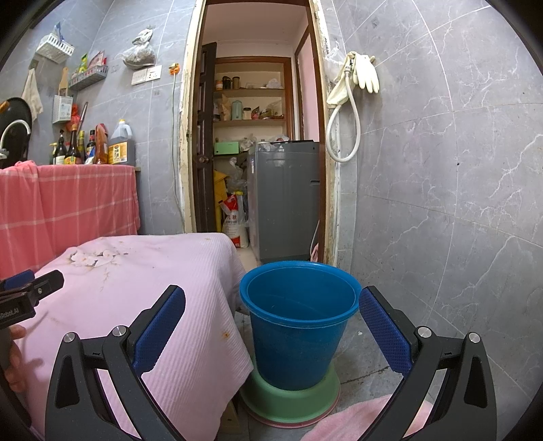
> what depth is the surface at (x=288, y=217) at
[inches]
About 54.1 in
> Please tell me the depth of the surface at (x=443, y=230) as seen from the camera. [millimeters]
About 449 mm
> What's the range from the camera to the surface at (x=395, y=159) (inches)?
About 25.5 in
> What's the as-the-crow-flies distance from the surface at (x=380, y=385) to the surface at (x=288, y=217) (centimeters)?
About 110.7 cm
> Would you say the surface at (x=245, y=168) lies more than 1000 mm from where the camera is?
Yep
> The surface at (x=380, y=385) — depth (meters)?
About 0.496 m
